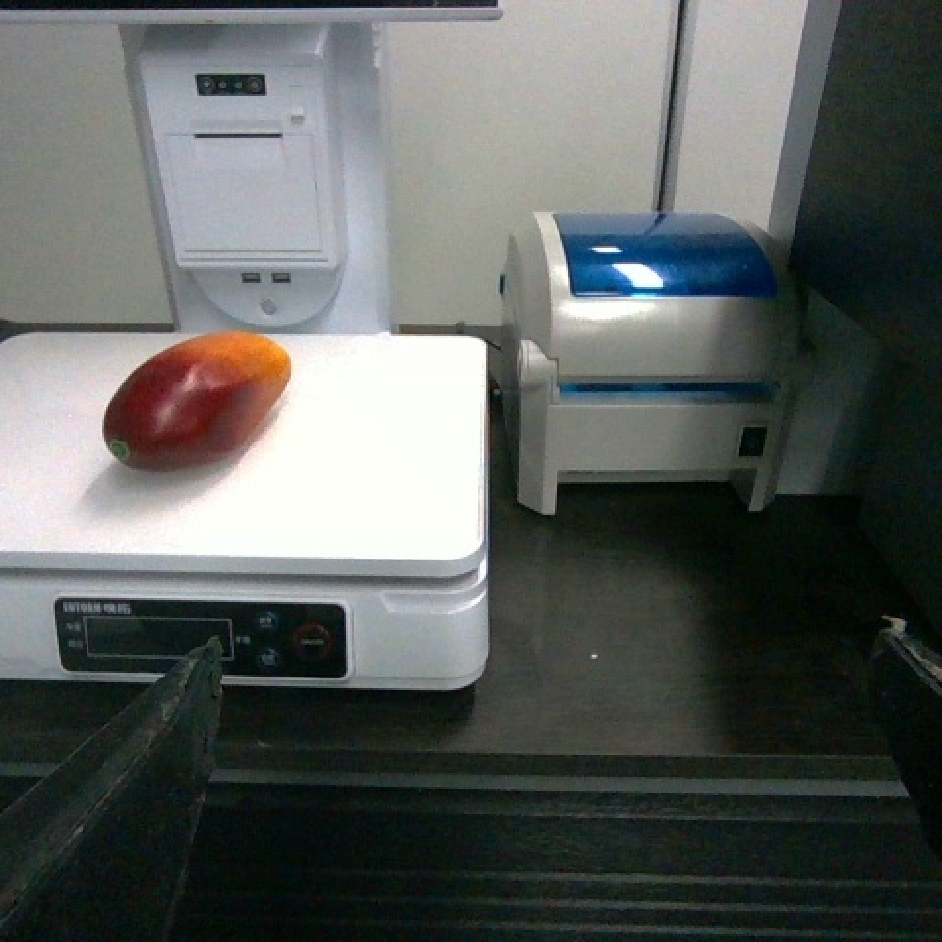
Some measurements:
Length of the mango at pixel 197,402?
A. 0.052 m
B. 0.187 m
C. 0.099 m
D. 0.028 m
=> C
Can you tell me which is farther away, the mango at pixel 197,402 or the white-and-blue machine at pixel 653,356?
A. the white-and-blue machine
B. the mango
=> A
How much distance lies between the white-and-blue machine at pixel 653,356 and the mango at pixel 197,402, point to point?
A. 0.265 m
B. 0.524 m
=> A
